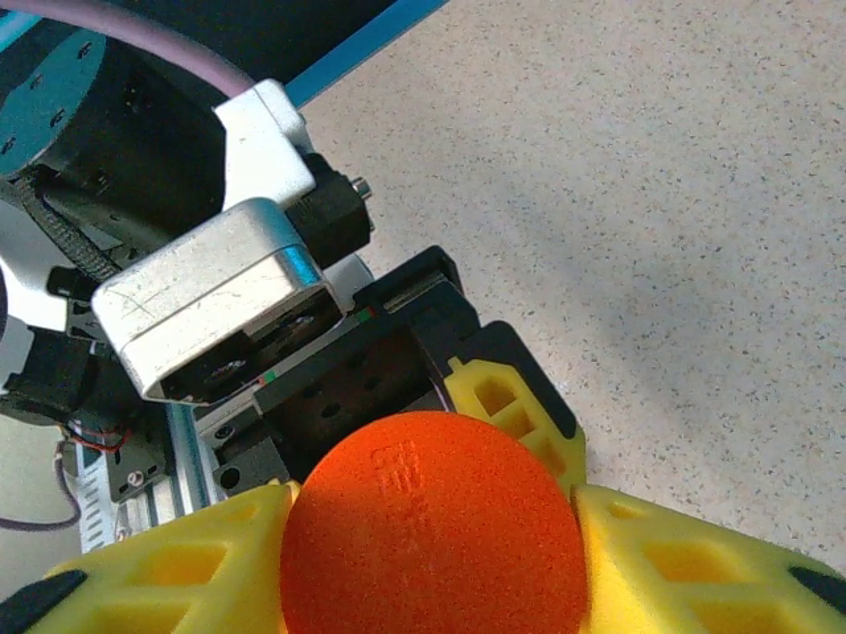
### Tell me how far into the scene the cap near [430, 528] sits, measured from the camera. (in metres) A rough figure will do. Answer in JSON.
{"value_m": 0.08}

